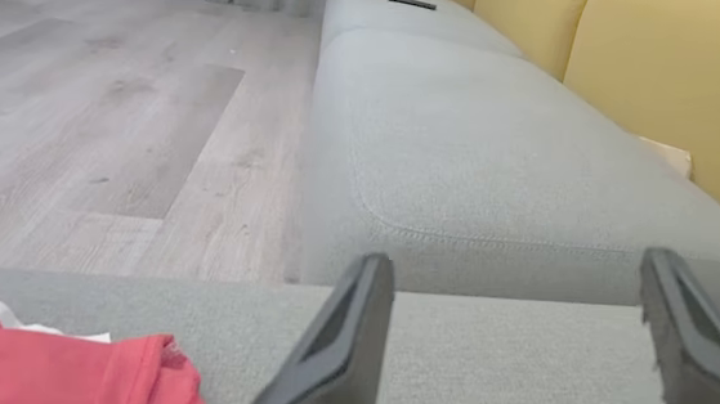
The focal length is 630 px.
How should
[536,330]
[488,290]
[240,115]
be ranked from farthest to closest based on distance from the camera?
[240,115] > [488,290] > [536,330]

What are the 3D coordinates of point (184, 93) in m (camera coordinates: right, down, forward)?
(-0.503, -0.323, 2.045)

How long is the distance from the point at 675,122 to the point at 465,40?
689mm

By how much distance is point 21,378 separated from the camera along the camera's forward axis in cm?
26.2

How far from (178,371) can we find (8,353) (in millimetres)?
67

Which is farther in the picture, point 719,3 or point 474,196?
point 719,3

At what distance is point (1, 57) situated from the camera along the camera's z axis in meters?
2.084

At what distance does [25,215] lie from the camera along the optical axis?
1.242 m

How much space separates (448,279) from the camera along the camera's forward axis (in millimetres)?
625

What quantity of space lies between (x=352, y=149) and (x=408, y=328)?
43.3 centimetres

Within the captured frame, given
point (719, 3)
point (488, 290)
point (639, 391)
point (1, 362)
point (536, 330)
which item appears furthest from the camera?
point (719, 3)

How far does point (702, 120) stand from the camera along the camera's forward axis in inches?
38.50

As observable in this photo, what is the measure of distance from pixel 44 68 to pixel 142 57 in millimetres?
362

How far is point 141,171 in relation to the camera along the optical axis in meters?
1.473

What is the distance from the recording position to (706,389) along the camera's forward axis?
6.9 centimetres

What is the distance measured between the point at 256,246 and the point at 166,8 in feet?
7.546

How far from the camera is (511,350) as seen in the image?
380 millimetres

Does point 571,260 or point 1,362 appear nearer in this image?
point 1,362

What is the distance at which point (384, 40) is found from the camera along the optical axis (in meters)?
1.387

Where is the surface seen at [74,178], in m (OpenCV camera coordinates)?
(-0.553, -0.046, 1.405)

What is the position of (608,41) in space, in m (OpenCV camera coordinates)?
(0.578, -0.382, 1.404)

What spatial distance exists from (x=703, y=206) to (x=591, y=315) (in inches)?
17.86

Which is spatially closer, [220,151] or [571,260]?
[571,260]
